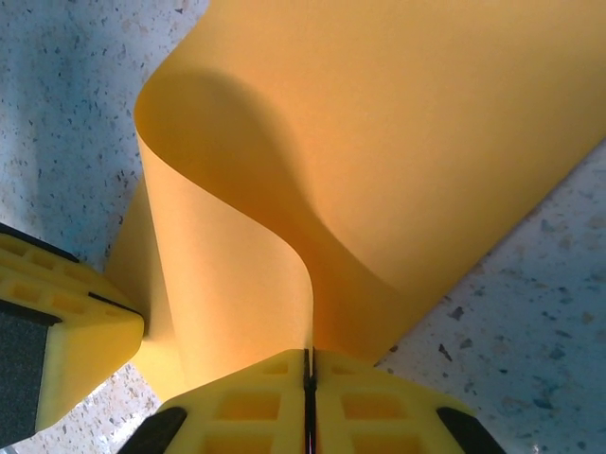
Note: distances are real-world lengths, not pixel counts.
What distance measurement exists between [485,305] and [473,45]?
53mm

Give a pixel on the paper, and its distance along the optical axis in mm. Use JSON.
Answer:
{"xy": [398, 132], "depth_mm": 81}

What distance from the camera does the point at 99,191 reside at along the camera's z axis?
14.3 cm

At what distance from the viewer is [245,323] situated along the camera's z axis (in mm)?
108

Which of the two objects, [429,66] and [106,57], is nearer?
[429,66]

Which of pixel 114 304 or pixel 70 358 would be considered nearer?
pixel 70 358

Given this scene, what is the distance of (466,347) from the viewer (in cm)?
8.3

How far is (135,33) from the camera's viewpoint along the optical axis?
0.394ft

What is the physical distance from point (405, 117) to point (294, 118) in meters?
0.03

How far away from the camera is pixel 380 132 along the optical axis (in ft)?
0.27

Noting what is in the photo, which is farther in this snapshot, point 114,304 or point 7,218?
point 7,218

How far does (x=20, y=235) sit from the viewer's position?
0.444 ft

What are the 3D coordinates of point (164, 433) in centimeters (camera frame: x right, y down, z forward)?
(-2.1, 3.1, 5.5)

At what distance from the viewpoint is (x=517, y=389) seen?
0.08 m

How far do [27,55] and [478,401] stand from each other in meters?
0.20

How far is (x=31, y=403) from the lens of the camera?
10.4cm

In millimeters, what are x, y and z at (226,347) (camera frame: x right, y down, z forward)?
(-24, 36, 113)
